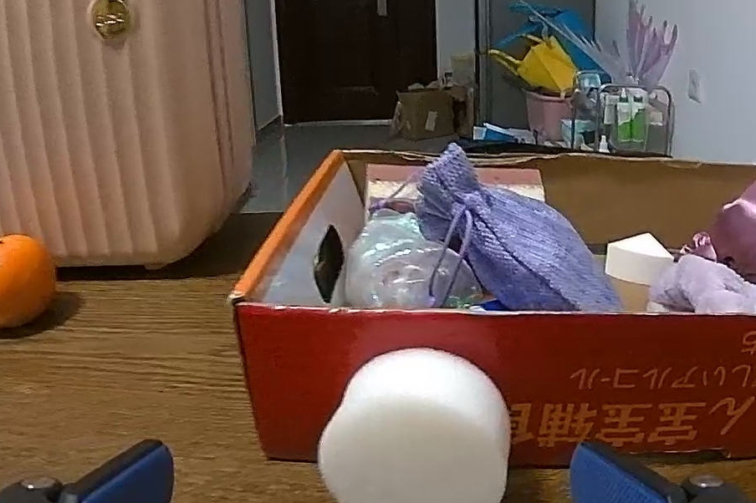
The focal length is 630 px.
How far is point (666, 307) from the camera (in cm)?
28.1
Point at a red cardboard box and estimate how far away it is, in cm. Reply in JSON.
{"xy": [644, 383], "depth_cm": 20.7}
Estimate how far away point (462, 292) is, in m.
0.297
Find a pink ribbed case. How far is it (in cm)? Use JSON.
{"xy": [2, 119], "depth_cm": 35.9}
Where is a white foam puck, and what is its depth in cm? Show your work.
Position in the image: (411, 454)
Edges: (325, 429), (507, 455)
Span in the image = √((507 − 325)² + (455 − 429)²) = 184 px
Real span ≈ 5.7 cm
Distance = focal length × real span ÷ span in the image = 630 × 5.7 ÷ 184 = 19.5 cm
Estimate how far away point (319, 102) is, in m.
4.646
